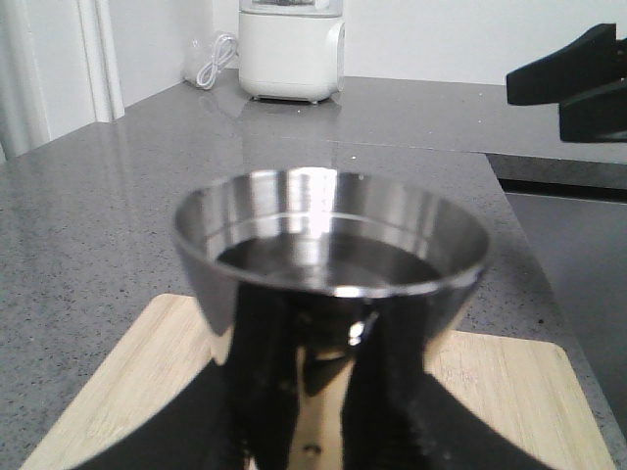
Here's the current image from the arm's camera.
### From the camera's point of view, is the surface at (x=302, y=37) more than 82 inches away? (yes/no)
no

### Does the white appliance located at (x=291, y=49) or the surface at (x=396, y=262) sit farther from the camera?
Between the white appliance located at (x=291, y=49) and the surface at (x=396, y=262), the one lying at greater depth is the white appliance located at (x=291, y=49).

### camera to the surface at (x=365, y=25) distance pls
The surface at (x=365, y=25) has a depth from the camera of 46.5 inches.

### the depth at the surface at (x=342, y=225)?
The z-distance from the camera to the surface at (x=342, y=225) is 5.0 inches.

### Ranking the steel jigger located at (x=331, y=250) and the surface at (x=326, y=439) by distance from the camera, which comes out farther?
As for the steel jigger located at (x=331, y=250) and the surface at (x=326, y=439), the farther away is the steel jigger located at (x=331, y=250).

### Please tell me the depth of the surface at (x=315, y=244) as seen from the camera.
The estimated depth of the surface at (x=315, y=244) from the camera is 5.0 inches.

